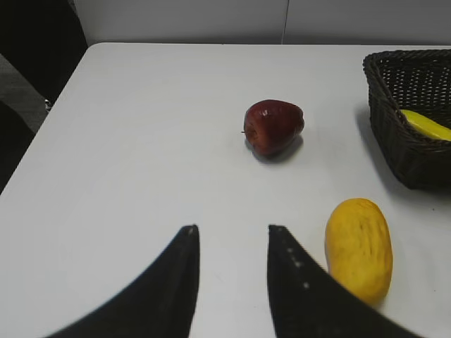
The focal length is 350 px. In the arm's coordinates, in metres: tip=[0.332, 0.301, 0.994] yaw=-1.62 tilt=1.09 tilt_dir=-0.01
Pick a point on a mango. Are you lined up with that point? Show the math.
Mango: pixel (359, 248)
Where the gripper would land if lowered vertically: below the picture
Gap right in the picture ≈ 0.101 m
Gap up in the picture ≈ 0.090 m
Picture right, in the arm's axes = (cos(yaw), sin(yaw)) = (cos(-1.62), sin(-1.62)) = (-0.049, -0.999)
Picture up, in the arm's axes = (-sin(yaw), cos(yaw)) = (0.999, -0.049)
Move = gap right × picture right + gap up × picture up = 0.101 × (-0.049, -0.999) + 0.090 × (0.999, -0.049) = (0.085, -0.105) m
Goal = tip + move = (0.332, 0.301) + (0.085, -0.105) = (0.417, 0.196) m
Length of the move = √(0.085² + (-0.105)²) = 0.135 m
Lined up (within 0.02 m)? 0.135 ≥ 0.02, so no
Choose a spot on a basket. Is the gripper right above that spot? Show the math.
Basket: pixel (404, 144)
Where the gripper would land if lowered vertically: below the picture
Gap right in the picture ≈ 0.167 m
Gap up in the picture ≈ 0.193 m
Picture right, in the arm's axes = (cos(yaw), sin(yaw)) = (cos(-1.62), sin(-1.62)) = (-0.049, -0.999)
Picture up, in the arm's axes = (-sin(yaw), cos(yaw)) = (0.999, -0.049)
Move = gap right × picture right + gap up × picture up = 0.167 × (-0.049, -0.999) + 0.193 × (0.999, -0.049) = (0.185, -0.176) m
Goal = tip + move = (0.332, 0.301) + (0.185, -0.176) = (0.517, 0.125) m
Length of the move = √(0.185² + (-0.176)²) = 0.255 m
Lined up (within 0.02 m)? 0.255 ≥ 0.02, so no
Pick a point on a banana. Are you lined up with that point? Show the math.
Banana: pixel (426, 124)
Where the gripper would land if lowered vertically: below the picture
Gap right in the picture ≈ 0.221 m
Gap up in the picture ≈ 0.253 m
Picture right, in the arm's axes = (cos(yaw), sin(yaw)) = (cos(-1.62), sin(-1.62)) = (-0.049, -0.999)
Picture up, in the arm's axes = (-sin(yaw), cos(yaw)) = (0.999, -0.049)
Move = gap right × picture right + gap up × picture up = 0.221 × (-0.049, -0.999) + 0.253 × (0.999, -0.049) = (0.242, -0.233) m
Goal = tip + move = (0.332, 0.301) + (0.242, -0.233) = (0.574, 0.068) m
Length of the move = √(0.242² + (-0.233)²) = 0.336 m
Lined up (within 0.02 m)? 0.336 ≥ 0.02, so no
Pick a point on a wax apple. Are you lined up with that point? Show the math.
Wax apple: pixel (273, 126)
Where the gripper would land if lowered vertically: below the picture
Gap right in the picture ≈ 0.039 m
Gap up in the picture ≈ 0.247 m
Picture right, in the arm's axes = (cos(yaw), sin(yaw)) = (cos(-1.62), sin(-1.62)) = (-0.049, -0.999)
Picture up, in the arm's axes = (-sin(yaw), cos(yaw)) = (0.999, -0.049)
Move = gap right × picture right + gap up × picture up = 0.039 × (-0.049, -0.999) + 0.247 × (0.999, -0.049) = (0.245, -0.051) m
Goal = tip + move = (0.332, 0.301) + (0.245, -0.051) = (0.577, 0.250) m
Length of the move = √(0.245² + (-0.051)²) = 0.250 m
Lined up (within 0.02 m)? 0.250 ≥ 0.02, so no
